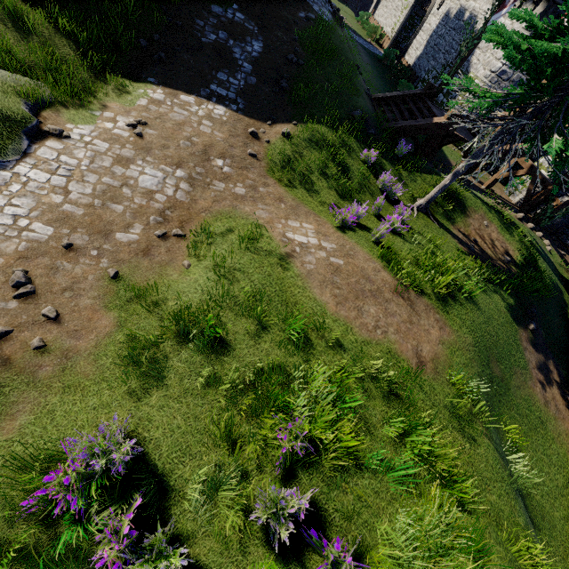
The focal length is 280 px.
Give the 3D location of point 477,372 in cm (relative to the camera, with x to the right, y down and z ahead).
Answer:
(450, 206, 662)

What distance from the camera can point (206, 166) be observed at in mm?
7637

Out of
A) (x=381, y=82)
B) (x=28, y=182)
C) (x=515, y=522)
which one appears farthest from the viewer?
(x=381, y=82)

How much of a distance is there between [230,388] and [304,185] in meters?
6.67

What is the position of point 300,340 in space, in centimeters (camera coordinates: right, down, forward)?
(28, 101, 519)

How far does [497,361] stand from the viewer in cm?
748

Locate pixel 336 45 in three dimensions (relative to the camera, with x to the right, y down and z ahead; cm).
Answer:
(226, -1038, 1238)

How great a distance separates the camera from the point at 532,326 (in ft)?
29.5

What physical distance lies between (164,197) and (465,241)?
414 inches

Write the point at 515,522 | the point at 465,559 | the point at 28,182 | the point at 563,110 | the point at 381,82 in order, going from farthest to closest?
the point at 381,82
the point at 563,110
the point at 28,182
the point at 515,522
the point at 465,559

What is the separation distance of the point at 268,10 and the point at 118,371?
14.3 meters

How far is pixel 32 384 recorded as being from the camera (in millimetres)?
3885

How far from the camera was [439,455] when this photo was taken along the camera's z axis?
4.50m

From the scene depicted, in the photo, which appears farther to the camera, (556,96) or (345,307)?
(556,96)

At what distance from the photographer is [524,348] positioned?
28.1 feet

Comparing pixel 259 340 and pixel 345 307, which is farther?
pixel 345 307

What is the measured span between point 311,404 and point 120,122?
26.7ft

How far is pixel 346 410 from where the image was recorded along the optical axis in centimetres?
441

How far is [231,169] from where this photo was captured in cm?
799

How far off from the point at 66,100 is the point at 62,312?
6.11 metres

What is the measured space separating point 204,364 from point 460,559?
4108 mm

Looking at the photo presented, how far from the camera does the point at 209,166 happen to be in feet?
25.2

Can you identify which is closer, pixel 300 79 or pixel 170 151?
pixel 170 151
